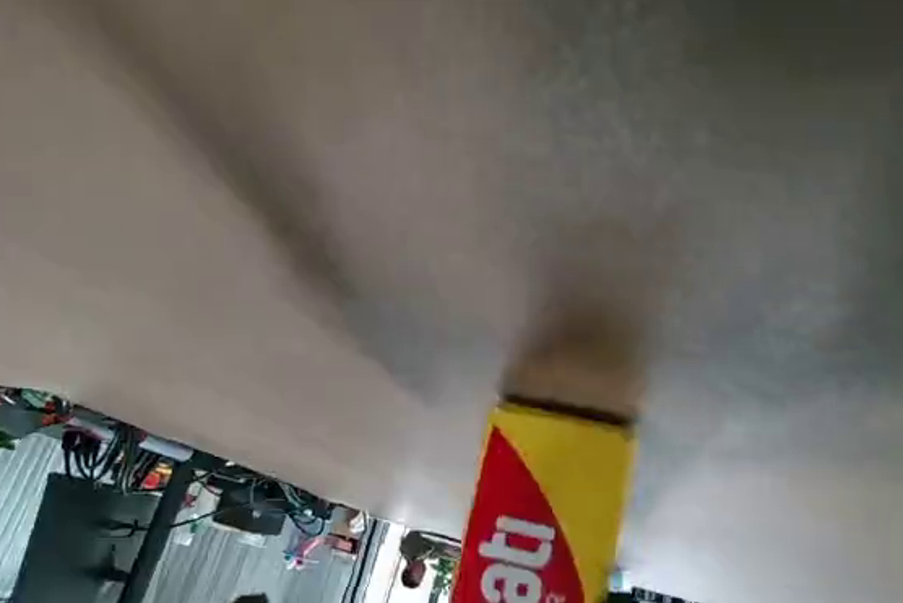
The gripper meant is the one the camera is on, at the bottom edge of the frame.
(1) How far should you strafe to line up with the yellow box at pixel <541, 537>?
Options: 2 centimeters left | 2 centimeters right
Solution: 2 centimeters right
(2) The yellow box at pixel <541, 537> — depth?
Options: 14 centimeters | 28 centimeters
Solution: 14 centimeters
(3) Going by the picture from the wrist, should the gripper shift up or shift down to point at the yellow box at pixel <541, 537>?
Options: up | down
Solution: up
